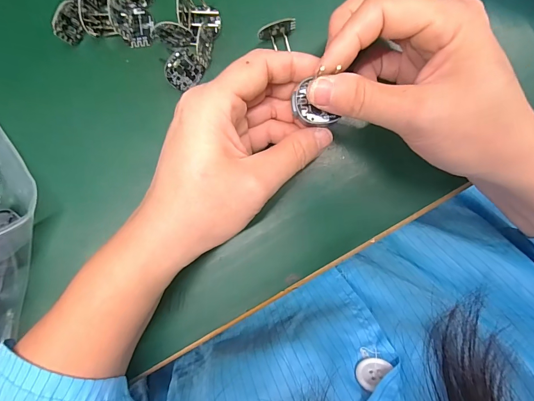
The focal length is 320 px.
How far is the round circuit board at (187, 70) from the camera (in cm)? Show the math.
Edge pixels: (197, 55), (170, 84)
Real size ≈ 2.5 cm
Size in pixels = √((197 - 170)² + (84 - 55)²) = 40 px
Distance from the camera = focal length × real size / size in pixels = 320 × 2.5 / 40 = 20.0 cm
